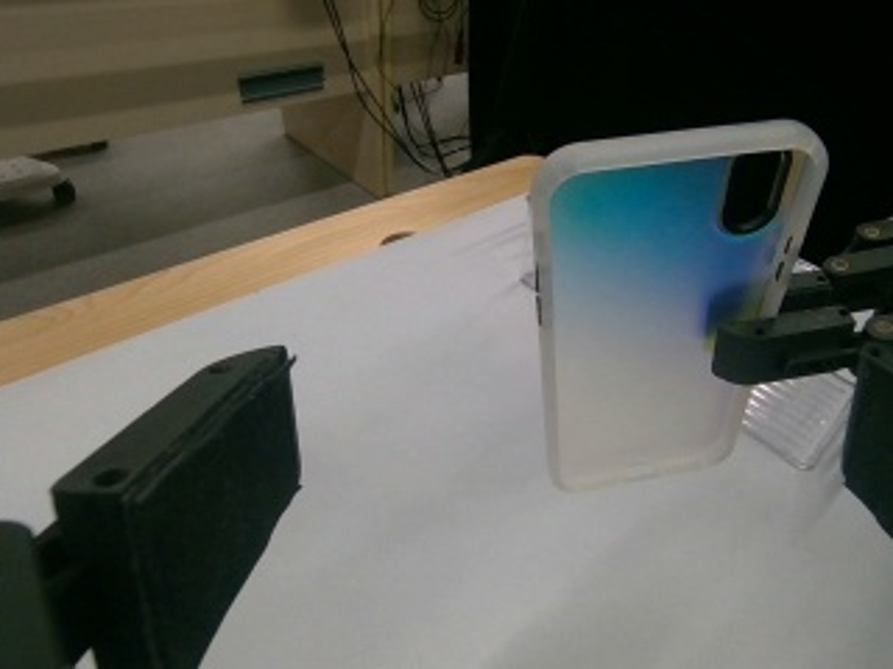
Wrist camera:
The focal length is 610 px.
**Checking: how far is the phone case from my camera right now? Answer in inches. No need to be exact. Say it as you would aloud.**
Seven inches.

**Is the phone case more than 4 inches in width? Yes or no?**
No.

